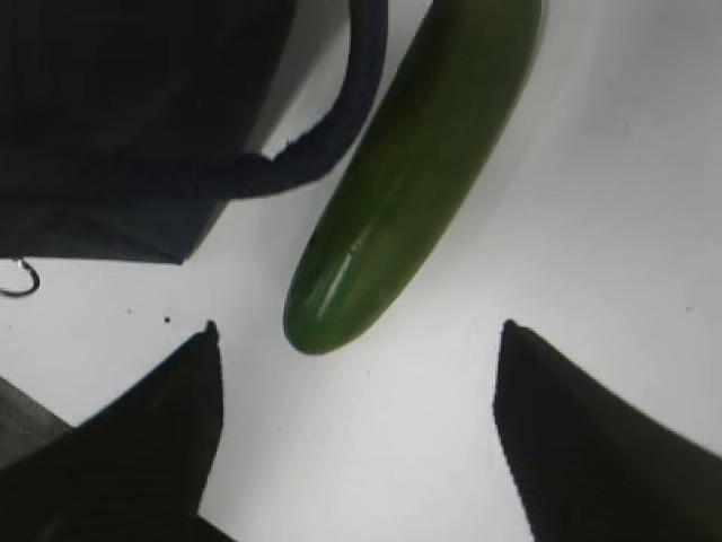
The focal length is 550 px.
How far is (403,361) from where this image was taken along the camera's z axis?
10.03 inches

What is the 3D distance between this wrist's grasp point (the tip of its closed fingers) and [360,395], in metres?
0.15

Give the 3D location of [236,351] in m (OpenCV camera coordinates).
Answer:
(-0.064, 0.051, 0.281)

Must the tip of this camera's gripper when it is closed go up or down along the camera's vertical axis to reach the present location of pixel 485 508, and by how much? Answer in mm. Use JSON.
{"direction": "down", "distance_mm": 89}

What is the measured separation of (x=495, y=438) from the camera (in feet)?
0.80

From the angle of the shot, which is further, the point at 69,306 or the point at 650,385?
the point at 69,306

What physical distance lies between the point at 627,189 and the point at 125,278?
0.25m

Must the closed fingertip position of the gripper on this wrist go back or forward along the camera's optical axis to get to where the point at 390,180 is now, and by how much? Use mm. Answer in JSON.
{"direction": "forward", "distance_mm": 89}

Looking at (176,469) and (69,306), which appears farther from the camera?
(69,306)

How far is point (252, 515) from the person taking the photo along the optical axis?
0.928ft

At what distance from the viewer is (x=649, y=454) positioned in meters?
0.07

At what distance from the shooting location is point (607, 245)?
0.23m

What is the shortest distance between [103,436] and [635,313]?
0.680ft

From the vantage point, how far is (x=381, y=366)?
10.15 inches

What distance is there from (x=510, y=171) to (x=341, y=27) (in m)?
0.10

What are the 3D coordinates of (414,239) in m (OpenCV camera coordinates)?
(0.020, -0.004, 0.213)

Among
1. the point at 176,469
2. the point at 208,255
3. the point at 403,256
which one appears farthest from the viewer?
the point at 208,255

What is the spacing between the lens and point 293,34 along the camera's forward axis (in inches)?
10.22

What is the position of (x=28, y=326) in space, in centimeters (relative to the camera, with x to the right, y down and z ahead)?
(-19.1, 4.4, 31.9)

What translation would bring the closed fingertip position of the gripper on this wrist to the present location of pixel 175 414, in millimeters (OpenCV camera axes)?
(-30, 2, -28)

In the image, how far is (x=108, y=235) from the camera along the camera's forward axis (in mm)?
199

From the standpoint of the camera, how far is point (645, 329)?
0.736 feet

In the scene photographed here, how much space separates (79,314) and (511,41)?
0.26m

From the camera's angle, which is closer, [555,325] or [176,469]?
[176,469]

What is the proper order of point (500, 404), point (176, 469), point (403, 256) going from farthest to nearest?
1. point (403, 256)
2. point (500, 404)
3. point (176, 469)

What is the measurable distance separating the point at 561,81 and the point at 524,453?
0.17 m

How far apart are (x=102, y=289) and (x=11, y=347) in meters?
0.07
